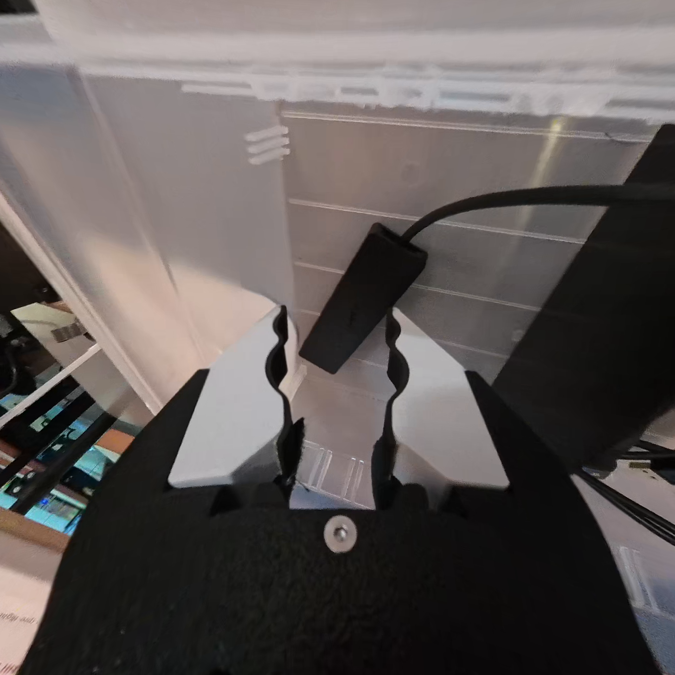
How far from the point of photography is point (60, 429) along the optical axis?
4.735 ft

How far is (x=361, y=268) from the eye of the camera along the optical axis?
0.471ft

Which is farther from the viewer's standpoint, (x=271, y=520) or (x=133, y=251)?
(x=133, y=251)

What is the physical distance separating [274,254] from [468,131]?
11.0cm

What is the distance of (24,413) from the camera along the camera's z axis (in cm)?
160.9

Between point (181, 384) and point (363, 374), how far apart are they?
8.35 inches

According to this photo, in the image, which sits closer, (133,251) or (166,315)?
(133,251)

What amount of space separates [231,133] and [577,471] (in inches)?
10.29

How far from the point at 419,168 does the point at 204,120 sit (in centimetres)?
10.1

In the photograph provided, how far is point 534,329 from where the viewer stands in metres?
0.14

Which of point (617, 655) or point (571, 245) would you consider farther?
point (571, 245)

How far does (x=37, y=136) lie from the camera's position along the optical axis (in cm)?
16.4

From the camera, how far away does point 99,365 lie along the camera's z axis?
0.36 meters

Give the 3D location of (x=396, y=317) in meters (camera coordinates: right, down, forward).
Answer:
(0.025, -0.008, 0.120)

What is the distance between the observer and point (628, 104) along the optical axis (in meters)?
0.09

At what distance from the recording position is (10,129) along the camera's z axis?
0.544 ft

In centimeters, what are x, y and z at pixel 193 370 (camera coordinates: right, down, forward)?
(-13.8, 3.2, 27.3)

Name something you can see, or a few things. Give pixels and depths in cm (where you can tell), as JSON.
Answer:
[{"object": "small black hub", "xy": [361, 299], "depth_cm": 15.5}, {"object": "big dark block", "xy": [584, 310], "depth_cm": 12.9}, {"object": "black cable", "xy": [493, 199]}, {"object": "clear plastic bin", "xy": [182, 219]}]
